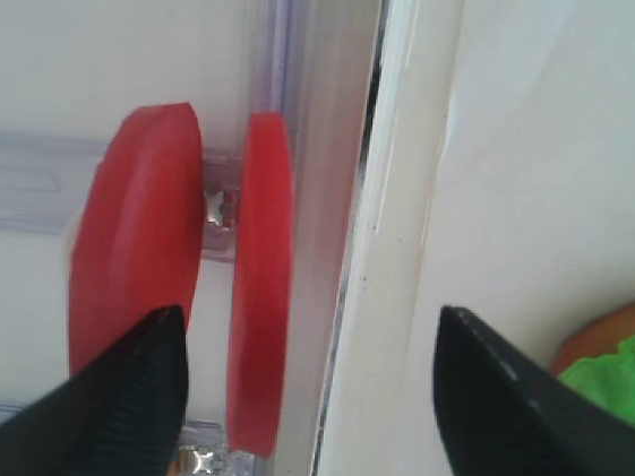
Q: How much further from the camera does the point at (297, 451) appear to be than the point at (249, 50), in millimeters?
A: 76 millimeters
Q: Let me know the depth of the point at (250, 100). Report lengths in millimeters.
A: 165 millimeters
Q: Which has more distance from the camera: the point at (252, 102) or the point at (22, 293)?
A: The point at (22, 293)
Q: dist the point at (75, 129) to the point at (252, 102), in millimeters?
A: 57 millimeters
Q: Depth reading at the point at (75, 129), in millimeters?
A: 171 millimeters
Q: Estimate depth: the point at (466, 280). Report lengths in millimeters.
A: 194 millimeters
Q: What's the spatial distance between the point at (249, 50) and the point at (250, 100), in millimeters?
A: 15 millimeters
